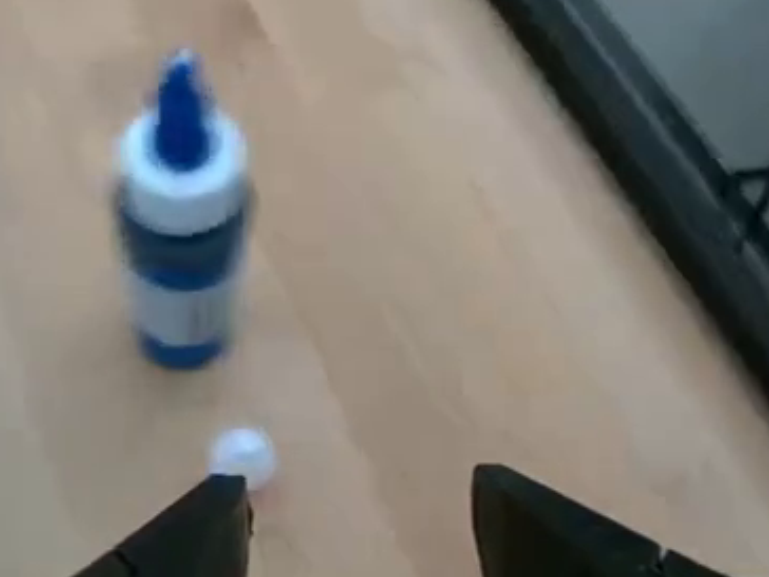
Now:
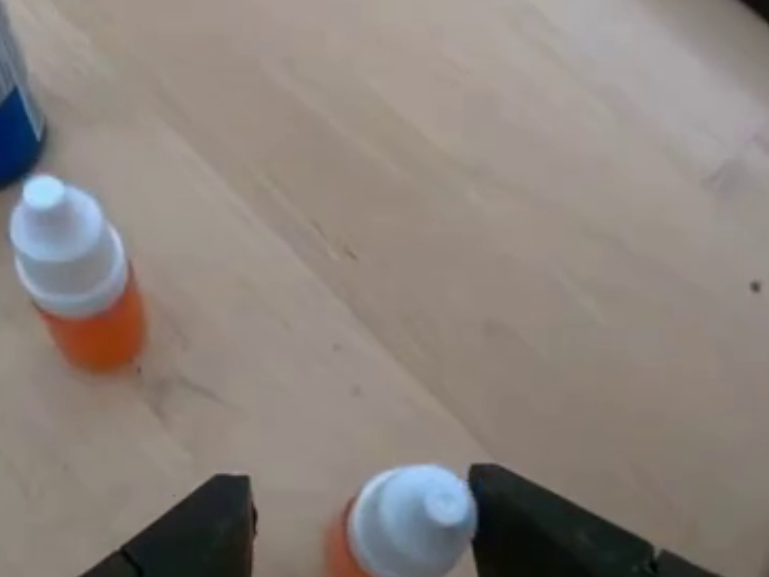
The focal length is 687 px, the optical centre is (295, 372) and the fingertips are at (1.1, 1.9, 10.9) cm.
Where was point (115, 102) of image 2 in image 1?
[282, 315]
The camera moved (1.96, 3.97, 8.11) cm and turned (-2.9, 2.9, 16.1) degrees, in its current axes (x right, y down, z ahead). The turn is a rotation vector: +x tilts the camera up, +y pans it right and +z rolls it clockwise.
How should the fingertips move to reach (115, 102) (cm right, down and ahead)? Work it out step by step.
Same point in image 1: (282, 315)
Lens distortion: small
Corrected for the turn = (282, 315) rotated by (2.9, -2.9, -16.1) degrees = (227, 291)
Disparity in y = 291 - 102 = 189 px
Pixels from centre = 291 - 372 = -81 px
Depth = (focal length * move down - pixels from centre * move ahead) / disparity = (687 * 3.97 - (-81) * 8.11) / 189 = (2727.39 - (-656.91)) / 189 = 3384.3 / 189 = 17.9 cm
Right of the camera = (x - centre x) * depth / focal length = (115 - 295) * 17.9 / 687 = -4.7 cm
Down from the camera = (y - centre y) * depth / focal length = (102 - 372) * 17.9 / 687 = -7.0 cm
Offset = (right, down, depth) - fingertips = (-4.7, -7.0, 17.9) - (1.1, 1.9, 10.9) = (-5.8, -8.9, 7.0) cm
Would closing now pinch that exact spot? no
